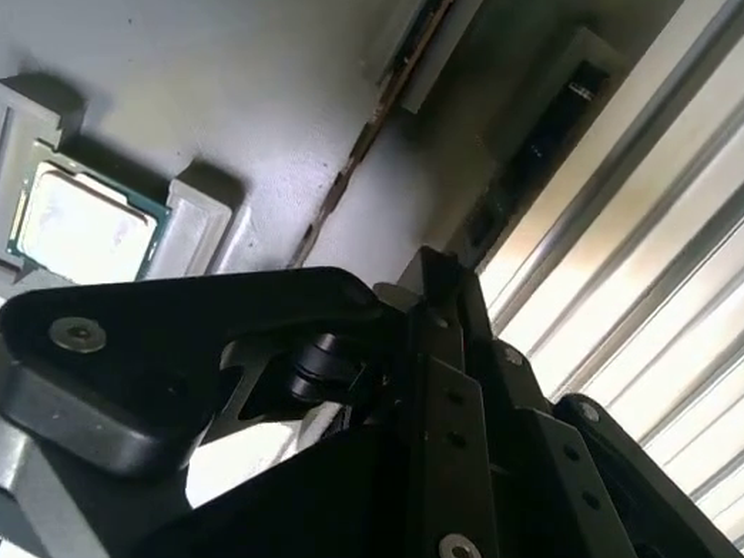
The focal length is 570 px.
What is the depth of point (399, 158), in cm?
15.4
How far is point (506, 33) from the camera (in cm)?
13.9
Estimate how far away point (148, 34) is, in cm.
14.0
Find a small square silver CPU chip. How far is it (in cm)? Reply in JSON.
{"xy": [80, 228], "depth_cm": 15.3}
